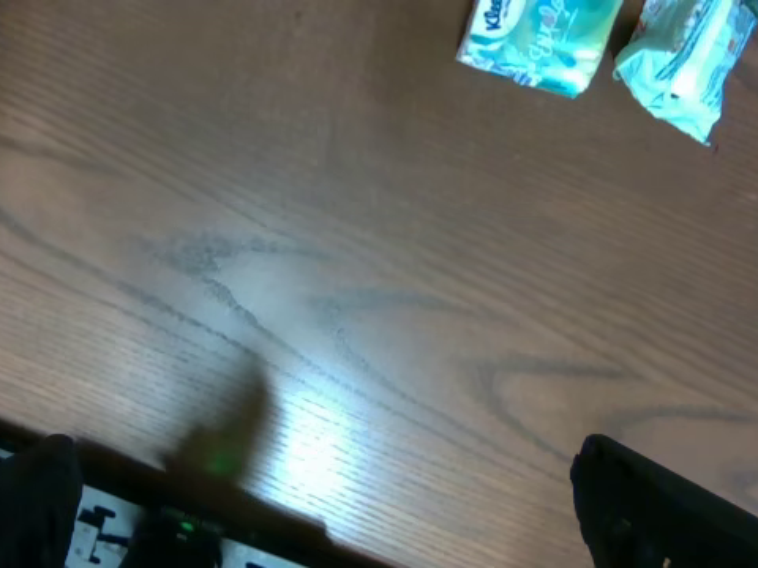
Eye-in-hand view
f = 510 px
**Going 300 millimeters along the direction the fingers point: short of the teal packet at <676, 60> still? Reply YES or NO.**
NO

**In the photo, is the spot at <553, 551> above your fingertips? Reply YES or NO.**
NO.

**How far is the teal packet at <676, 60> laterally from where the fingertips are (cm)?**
Roughly 18.2 centimeters right for the teal packet at <676, 60>.

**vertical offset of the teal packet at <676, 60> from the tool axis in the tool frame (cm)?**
The up/down offset of the teal packet at <676, 60> from the tool axis, in the tool frame, is 6.1 centimeters up.

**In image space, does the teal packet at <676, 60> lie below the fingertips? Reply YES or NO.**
NO.

